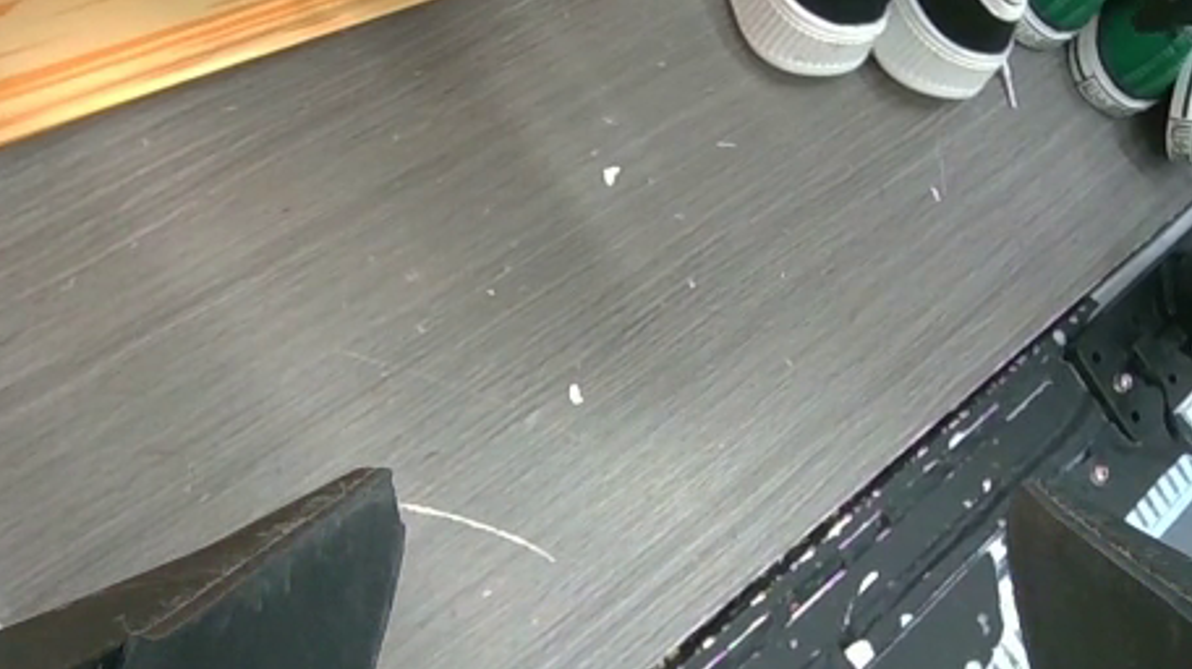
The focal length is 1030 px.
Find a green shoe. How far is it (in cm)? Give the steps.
Position in the image: (1125, 69)
Edge pixels: (1092, 19), (1169, 90)
Size in pixels = sqrt((1169 - 1092)^2 + (90 - 19)^2) = 105 px
Real size ≈ 6.1 cm
Depth = focal length * real size / size in pixels = 1030 * 6.1 / 105 = 59.8 cm
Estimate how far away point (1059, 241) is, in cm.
58.7
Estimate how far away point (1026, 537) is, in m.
0.142
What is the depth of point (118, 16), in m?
0.392
